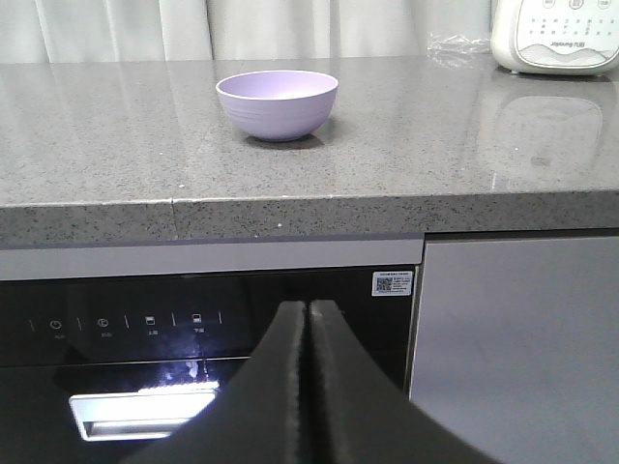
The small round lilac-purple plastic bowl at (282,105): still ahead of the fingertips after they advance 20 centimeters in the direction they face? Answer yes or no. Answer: yes
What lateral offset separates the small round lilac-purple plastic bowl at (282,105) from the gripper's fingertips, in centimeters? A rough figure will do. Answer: 2 centimeters to the left
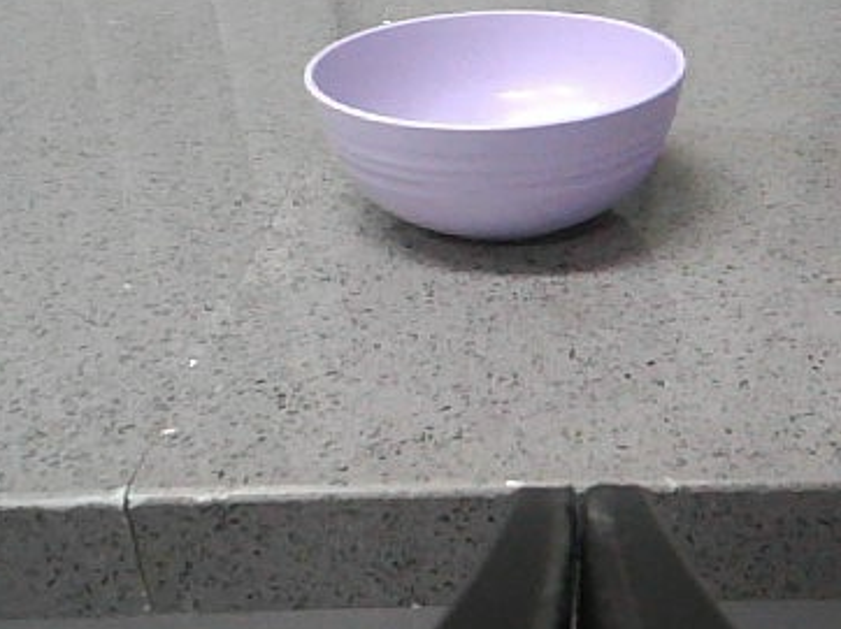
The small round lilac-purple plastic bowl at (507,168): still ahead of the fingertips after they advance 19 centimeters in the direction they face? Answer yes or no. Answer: yes
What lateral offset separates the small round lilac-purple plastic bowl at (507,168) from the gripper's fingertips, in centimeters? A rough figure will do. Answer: 2 centimeters to the left
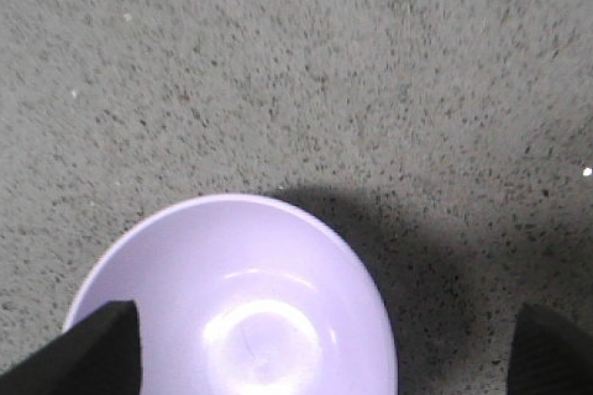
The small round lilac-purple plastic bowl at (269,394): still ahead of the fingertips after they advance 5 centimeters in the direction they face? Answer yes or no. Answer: yes
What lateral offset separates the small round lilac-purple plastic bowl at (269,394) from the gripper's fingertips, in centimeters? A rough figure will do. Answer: 2 centimeters to the left
